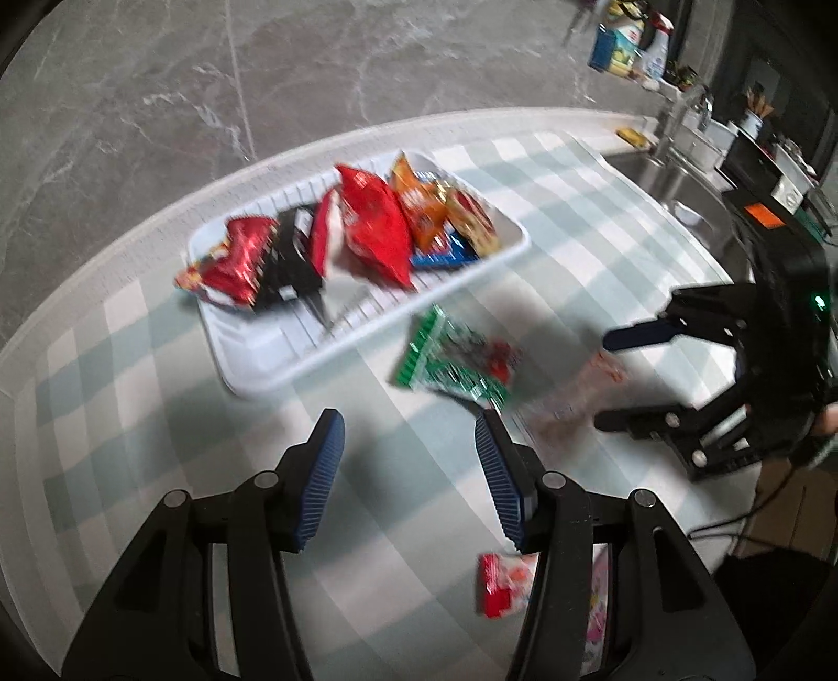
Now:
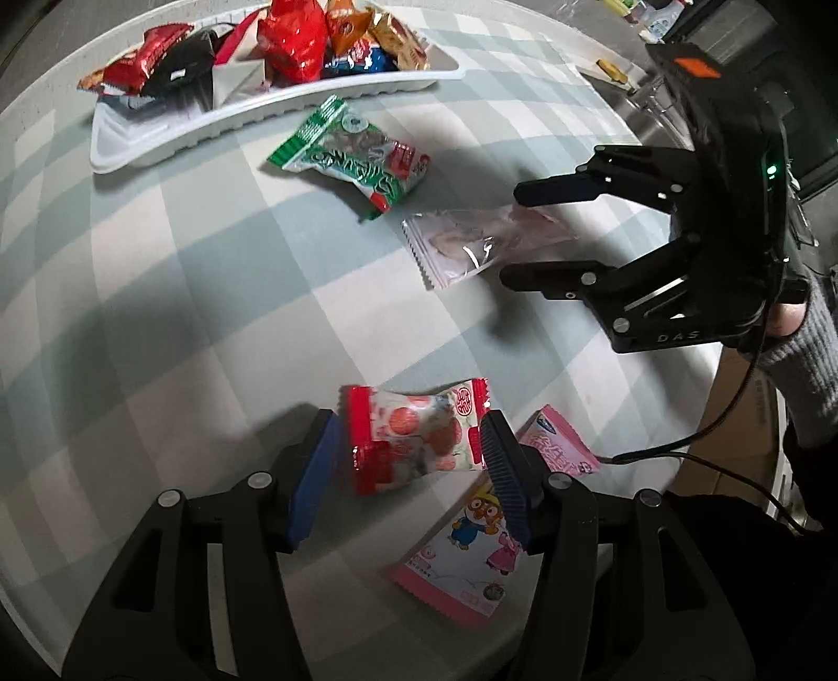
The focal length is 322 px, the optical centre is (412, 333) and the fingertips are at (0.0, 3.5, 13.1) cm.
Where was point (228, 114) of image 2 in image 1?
[350, 341]
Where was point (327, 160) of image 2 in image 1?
[447, 378]
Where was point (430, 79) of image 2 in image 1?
[505, 260]
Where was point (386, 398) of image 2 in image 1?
[508, 561]
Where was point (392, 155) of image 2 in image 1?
[492, 357]
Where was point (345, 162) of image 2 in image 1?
[461, 378]
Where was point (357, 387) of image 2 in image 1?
[489, 554]
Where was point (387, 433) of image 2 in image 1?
[509, 582]
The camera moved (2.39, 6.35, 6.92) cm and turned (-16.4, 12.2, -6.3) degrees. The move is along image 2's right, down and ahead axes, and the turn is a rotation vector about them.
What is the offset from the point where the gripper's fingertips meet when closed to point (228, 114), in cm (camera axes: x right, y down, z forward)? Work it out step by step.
Same point in image 1: (350, 341)
Lens distortion: too large to triangulate
Depth by eye ≈ 13.6 cm
Right of the camera ≈ -11.1 cm
Down from the camera ≈ -13.2 cm
From the fingertips = (right, down, depth) - fingertips = (-11.1, -13.2, 13.6) - (0.0, 3.5, 13.1) = (-11.1, -16.7, 0.5) cm
Between the fingers? no
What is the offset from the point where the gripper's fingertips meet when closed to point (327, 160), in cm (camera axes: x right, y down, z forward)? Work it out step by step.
Same point in image 1: (447, 378)
Lens distortion: too large to triangulate
Depth by eye ≈ 15.9 cm
Right of the camera ≈ -4.8 cm
Down from the camera ≈ -9.8 cm
From the fingertips = (right, down, depth) - fingertips = (-4.8, -9.8, 15.9) - (0.0, 3.5, 13.1) = (-4.8, -13.3, 2.8) cm
Between the fingers? no
